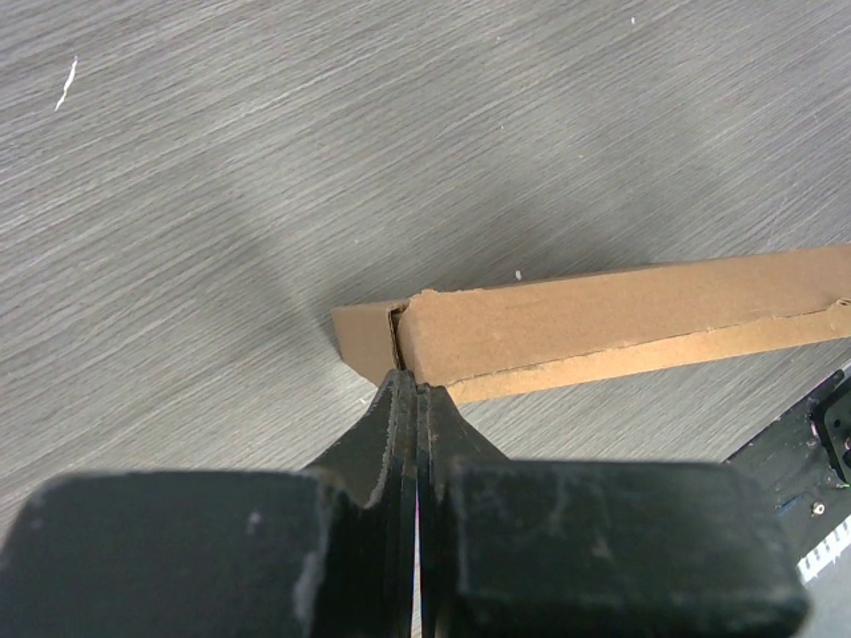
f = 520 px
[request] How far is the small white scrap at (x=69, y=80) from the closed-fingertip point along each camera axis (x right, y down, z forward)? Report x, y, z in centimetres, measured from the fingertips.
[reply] [-15.7, -12.7, 8.2]
